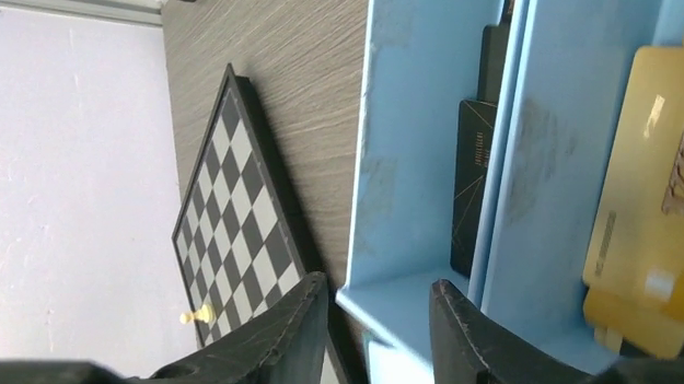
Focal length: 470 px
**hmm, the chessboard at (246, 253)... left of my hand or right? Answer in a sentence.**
To line up with the chessboard at (246, 253), the gripper must shift left.

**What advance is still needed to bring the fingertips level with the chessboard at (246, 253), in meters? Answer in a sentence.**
Moving straight along its axis, the tool tip reaches the level of the chessboard at (246, 253) after 0.181 meters.

